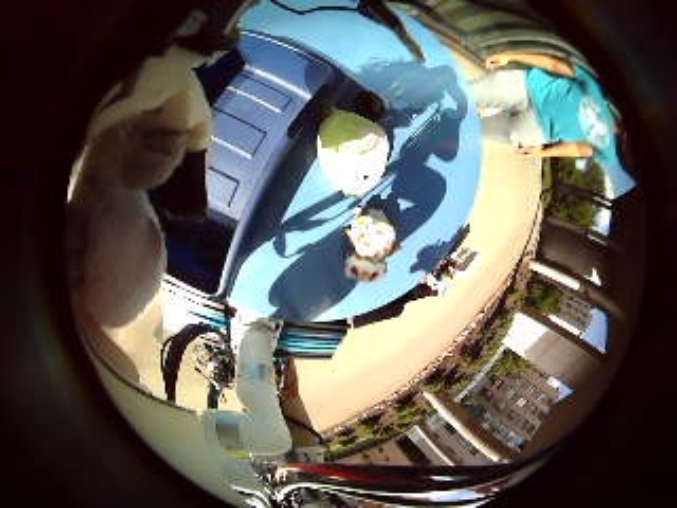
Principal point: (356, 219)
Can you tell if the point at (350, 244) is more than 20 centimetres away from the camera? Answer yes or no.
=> Yes.
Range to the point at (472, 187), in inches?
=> Its depth is about 20.3 inches.
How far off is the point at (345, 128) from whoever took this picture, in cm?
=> It's about 19.5 centimetres away.
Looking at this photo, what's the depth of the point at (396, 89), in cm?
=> Close to 29.8 centimetres.
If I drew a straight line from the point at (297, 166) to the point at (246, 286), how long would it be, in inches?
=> ~10.5 inches
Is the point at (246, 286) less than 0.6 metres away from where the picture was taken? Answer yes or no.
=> Yes.
